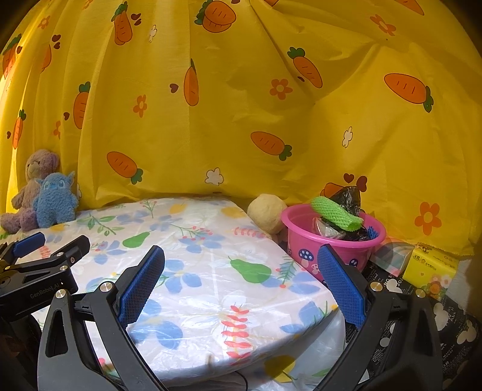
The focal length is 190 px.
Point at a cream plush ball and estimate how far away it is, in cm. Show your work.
Pixel: (265, 209)
Edges: (255, 199), (283, 226)
Apparent span = √((283 − 255)² + (226 − 199)²) = 39 px
Physical span ≈ 13.3 cm
Depth = focal length × physical span / apparent span = 190 × 13.3 / 39 = 64.8 cm
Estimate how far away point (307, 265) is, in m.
0.322
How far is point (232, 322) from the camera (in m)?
0.210
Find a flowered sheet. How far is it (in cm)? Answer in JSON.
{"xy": [230, 299], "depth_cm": 25.5}
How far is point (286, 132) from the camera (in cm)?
66.8
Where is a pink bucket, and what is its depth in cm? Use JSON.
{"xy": [303, 243], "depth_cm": 32.0}
